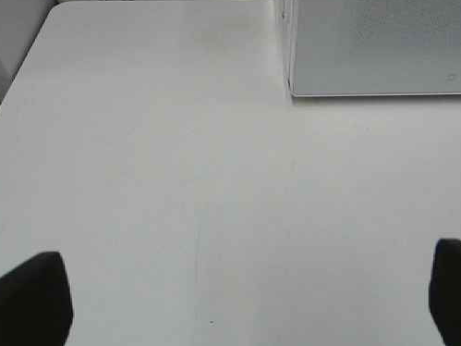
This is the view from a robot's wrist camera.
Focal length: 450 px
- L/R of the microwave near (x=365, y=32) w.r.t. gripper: Right.
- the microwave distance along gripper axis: 0.386 metres.
